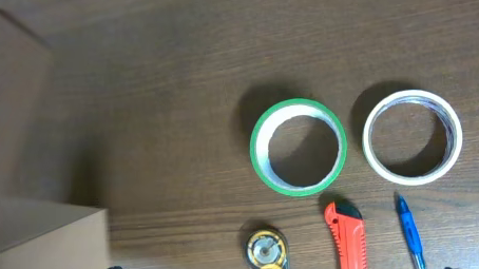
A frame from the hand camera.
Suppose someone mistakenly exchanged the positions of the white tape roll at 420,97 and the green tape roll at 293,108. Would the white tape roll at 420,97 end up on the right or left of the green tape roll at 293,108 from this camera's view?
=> left
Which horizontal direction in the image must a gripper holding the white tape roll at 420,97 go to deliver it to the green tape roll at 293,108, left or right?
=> left
